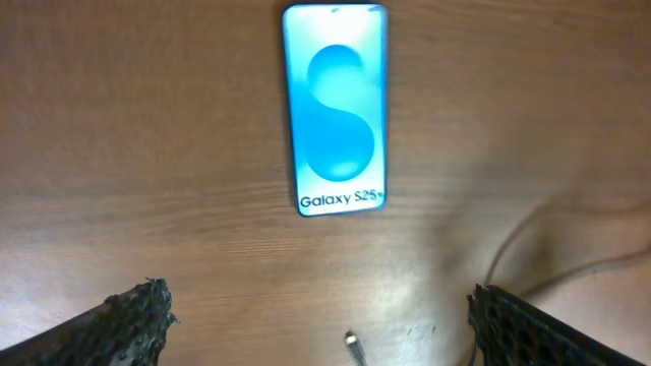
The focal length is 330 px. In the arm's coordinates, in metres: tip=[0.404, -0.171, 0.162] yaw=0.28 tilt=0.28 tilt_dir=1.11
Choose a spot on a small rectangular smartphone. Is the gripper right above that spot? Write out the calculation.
Small rectangular smartphone: pixel (333, 32)
Where the gripper would land: (282, 171)
Error right in the picture ≈ 0.038 m
Error up in the picture ≈ 0.104 m
Picture right, in the arm's axes = (cos(yaw), sin(yaw)) = (cos(0.28), sin(0.28)) = (0.961, 0.276)
Picture up, in the arm's axes = (-sin(yaw), cos(yaw)) = (-0.276, 0.961)
Move = error right * picture right + error up * picture up = 0.038 * (0.961, 0.276) + 0.104 * (-0.276, 0.961) = (0.008, 0.110) m
Target = tip + move = (0.404, -0.171) + (0.008, 0.110) = (0.412, -0.061) m
Distance to move = sqrt(0.008^2 + 0.110^2) = 0.110 m
Lined up (within 0.02 m)? 0.110 >= 0.02, so no
